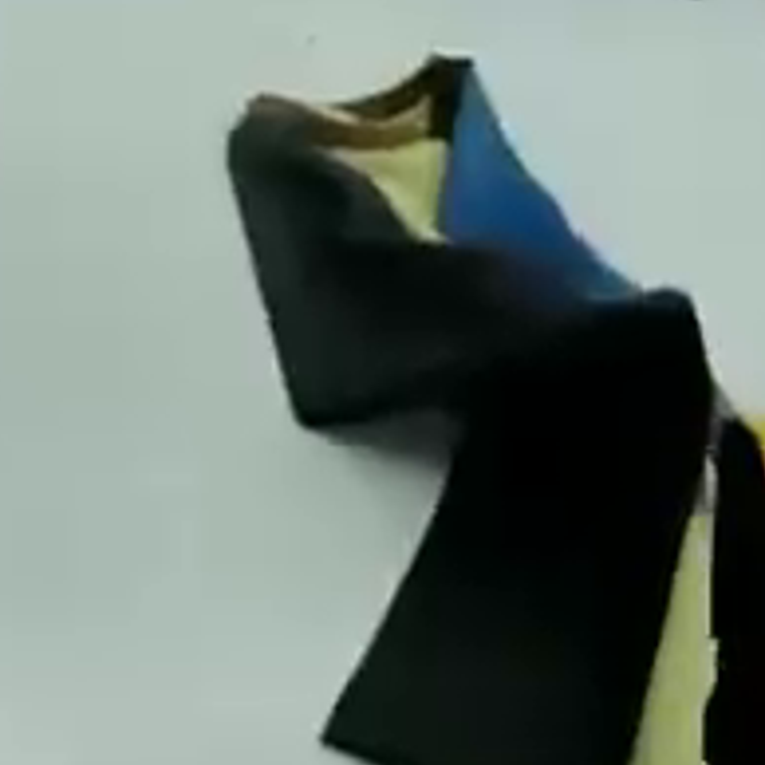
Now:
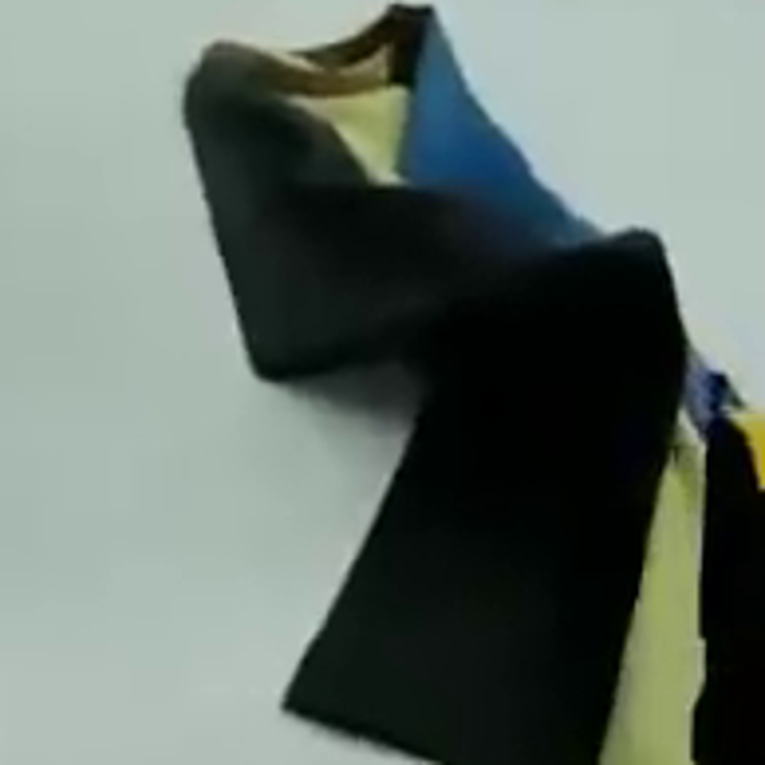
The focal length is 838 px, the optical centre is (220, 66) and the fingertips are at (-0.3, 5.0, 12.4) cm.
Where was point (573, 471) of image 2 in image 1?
[605, 524]
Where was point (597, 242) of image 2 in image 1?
[630, 299]
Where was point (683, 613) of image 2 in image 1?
[701, 638]
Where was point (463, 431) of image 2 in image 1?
[498, 483]
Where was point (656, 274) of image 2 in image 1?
[686, 329]
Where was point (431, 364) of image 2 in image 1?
[469, 411]
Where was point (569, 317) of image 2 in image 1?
[603, 371]
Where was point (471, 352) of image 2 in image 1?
[504, 400]
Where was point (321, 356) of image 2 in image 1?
[361, 405]
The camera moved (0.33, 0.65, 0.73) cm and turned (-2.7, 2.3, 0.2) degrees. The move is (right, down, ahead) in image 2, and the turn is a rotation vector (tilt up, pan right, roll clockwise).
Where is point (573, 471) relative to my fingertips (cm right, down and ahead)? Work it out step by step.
Match in image 1: (605, 524)
Lens distortion: too large to triangulate
Estimated depth ≈ 22.9 cm
Right of the camera ≈ 11.3 cm
Down from the camera ≈ 13.0 cm
Offset = (right, down, depth) − fingertips = (11.3, 13.0, 22.9) − (-0.3, 5.0, 12.4) = (11.6, 8.0, 10.5) cm
Between the fingers? no
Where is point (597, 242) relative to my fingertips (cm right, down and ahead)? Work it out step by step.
Match in image 1: (630, 299)
Lens distortion: too large to triangulate
Estimated depth ≈ 22.7 cm
Right of the camera ≈ 11.2 cm
Down from the camera ≈ 5.2 cm
Offset = (right, down, depth) − fingertips = (11.2, 5.2, 22.7) − (-0.3, 5.0, 12.4) = (11.5, 0.2, 10.3) cm
Between the fingers? no
